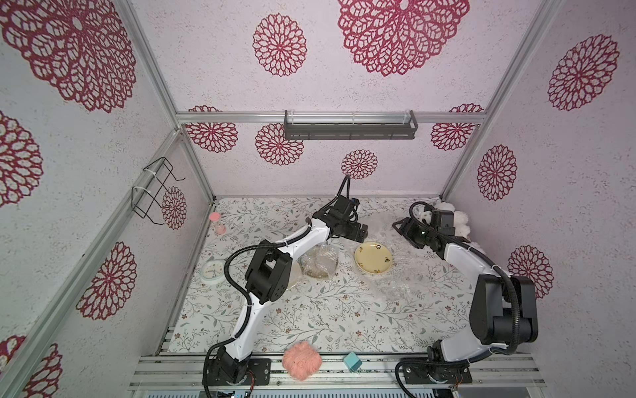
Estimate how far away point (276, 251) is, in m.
0.597
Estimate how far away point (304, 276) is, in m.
0.950
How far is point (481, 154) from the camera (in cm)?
102.0
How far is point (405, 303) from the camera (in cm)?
89.5
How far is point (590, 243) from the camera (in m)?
0.616
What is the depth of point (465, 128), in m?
1.007
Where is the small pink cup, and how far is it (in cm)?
(220, 230), 108.9 cm
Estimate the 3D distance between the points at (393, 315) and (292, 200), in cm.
68.2
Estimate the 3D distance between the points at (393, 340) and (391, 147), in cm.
76.5
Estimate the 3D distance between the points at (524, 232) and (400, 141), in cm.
55.9
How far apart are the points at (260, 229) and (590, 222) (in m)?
1.064
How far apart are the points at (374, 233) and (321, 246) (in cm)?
26.5
